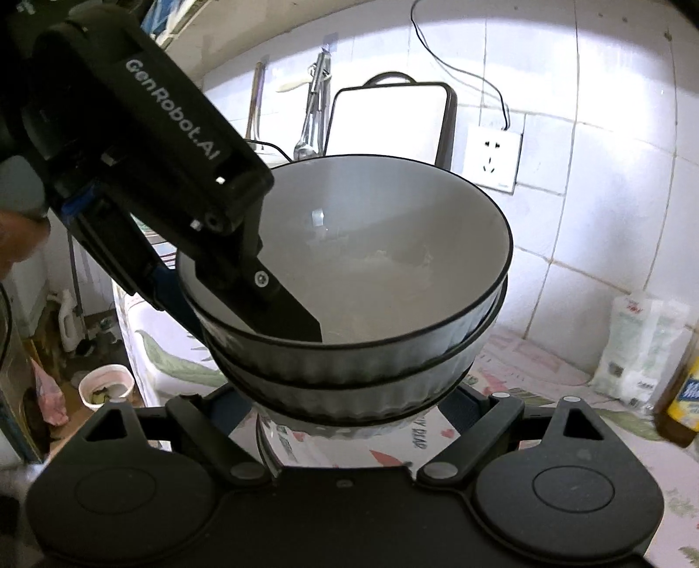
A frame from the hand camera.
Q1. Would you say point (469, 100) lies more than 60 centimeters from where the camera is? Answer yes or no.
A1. No.

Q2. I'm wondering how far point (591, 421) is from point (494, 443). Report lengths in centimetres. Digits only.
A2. 3.1

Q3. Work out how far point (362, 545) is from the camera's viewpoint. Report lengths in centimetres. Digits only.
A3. 3.9

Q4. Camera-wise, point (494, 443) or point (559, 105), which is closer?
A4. point (494, 443)

